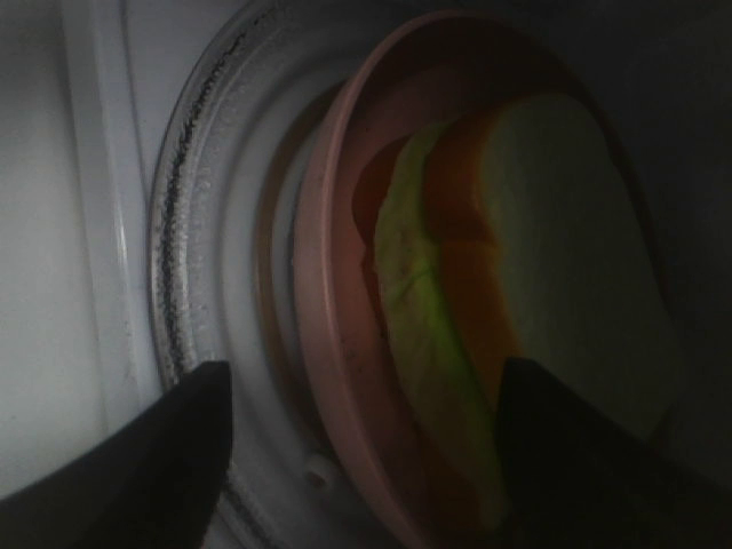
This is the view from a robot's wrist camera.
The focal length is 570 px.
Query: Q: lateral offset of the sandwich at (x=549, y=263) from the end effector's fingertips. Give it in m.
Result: 0.063 meters to the right
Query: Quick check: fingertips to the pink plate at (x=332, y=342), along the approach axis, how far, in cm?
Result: 3.2 centimeters
